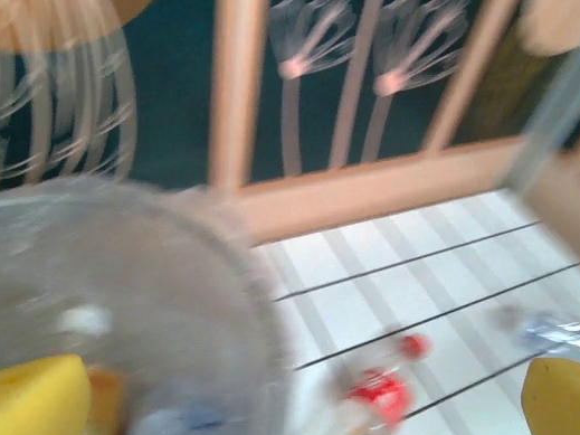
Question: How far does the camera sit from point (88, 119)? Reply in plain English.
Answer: Roughly 429 mm.

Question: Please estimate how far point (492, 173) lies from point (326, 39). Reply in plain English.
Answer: Close to 522 mm.

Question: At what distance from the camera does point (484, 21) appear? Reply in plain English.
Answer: I'd estimate 565 mm.

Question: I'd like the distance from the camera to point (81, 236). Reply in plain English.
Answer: Estimated at 294 mm.

